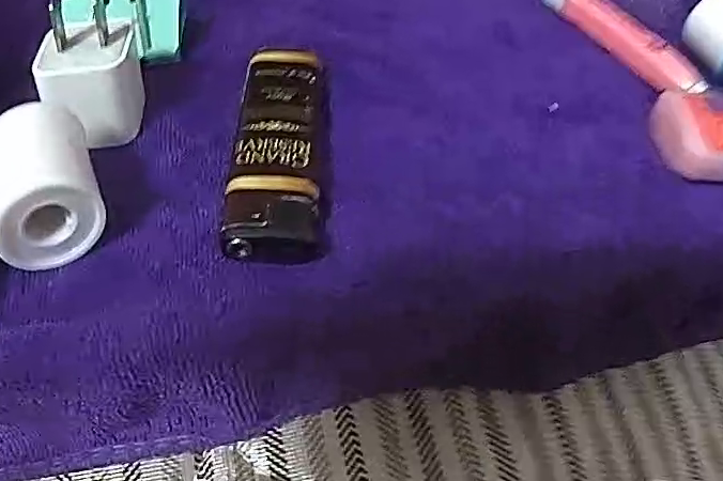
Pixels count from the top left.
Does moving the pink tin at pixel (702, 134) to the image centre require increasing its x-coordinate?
no
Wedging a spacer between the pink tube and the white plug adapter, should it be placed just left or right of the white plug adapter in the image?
right
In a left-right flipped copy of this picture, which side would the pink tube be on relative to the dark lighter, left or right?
left
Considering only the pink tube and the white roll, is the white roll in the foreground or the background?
the foreground
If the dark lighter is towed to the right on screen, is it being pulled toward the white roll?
no
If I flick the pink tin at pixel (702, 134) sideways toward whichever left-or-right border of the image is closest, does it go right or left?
right
